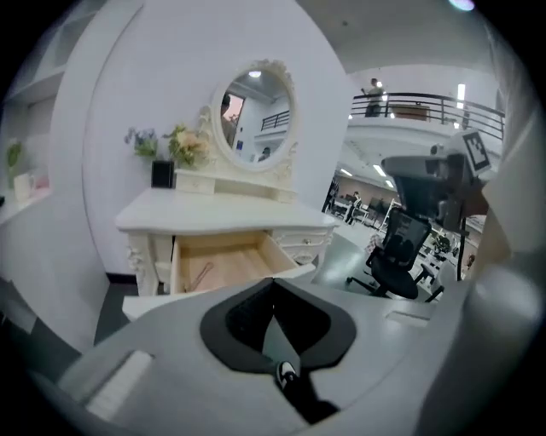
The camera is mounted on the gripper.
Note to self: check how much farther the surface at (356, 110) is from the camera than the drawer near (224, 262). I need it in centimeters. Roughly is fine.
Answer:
229 centimeters
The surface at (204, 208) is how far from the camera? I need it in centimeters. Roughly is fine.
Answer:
44 centimeters
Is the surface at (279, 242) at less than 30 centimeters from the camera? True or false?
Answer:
False
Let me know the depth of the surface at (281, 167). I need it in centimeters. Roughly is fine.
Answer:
88 centimeters
